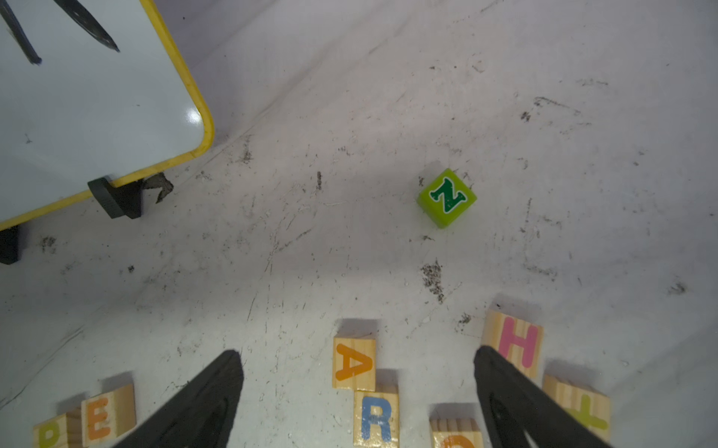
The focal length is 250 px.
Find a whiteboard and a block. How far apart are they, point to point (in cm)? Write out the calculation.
Whiteboard: pixel (101, 114), depth ~ 18.5 cm
Block: pixel (445, 199), depth ~ 17.8 cm
Difference across the image ~ 25.7 cm
Depth difference = 18.5 - 17.8 = 0.7 cm
Distance = sqrt(difference across the image**2 + depth difference**2) = sqrt(25.7**2 + 0.7**2) = 25.7 cm
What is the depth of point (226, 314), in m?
0.204
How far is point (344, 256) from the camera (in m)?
0.200
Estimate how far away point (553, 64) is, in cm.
20.7
